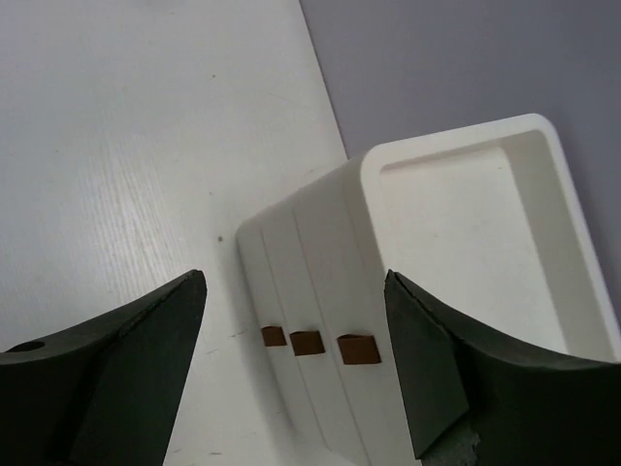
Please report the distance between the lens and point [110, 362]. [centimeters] 8cm
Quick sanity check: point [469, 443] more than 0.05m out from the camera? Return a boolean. True
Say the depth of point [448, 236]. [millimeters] 287mm
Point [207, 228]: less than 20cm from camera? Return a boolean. False
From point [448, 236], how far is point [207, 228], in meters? 0.27m
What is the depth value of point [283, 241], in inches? 14in
